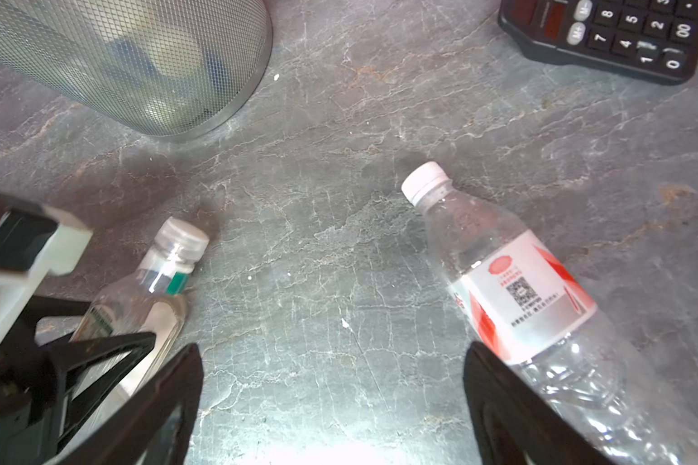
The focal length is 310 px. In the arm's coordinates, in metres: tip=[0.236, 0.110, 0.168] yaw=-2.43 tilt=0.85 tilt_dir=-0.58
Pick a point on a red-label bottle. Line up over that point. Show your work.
Red-label bottle: at (524, 295)
Going straight down, the gripper lands at: (387, 325)
Offset right in the image ≈ 0.083 m
Offset up in the image ≈ 0.020 m
Image right, in the arm's axes = (cos(yaw), sin(yaw)) = (cos(-2.43), sin(-2.43)) = (-0.757, -0.653)
Image up, in the arm's axes = (-sin(yaw), cos(yaw)) = (0.653, -0.757)
Move = offset right * image right + offset up * image up = 0.083 * (-0.757, -0.653) + 0.020 * (0.653, -0.757) = (-0.050, -0.069) m
Target = tip + move = (0.236, 0.110) + (-0.050, -0.069) = (0.186, 0.041) m
Distance to move = sqrt((-0.050)^2 + (-0.069)^2) = 0.085 m
Already lined up (within 0.02 m)? 0.085 >= 0.02, so no
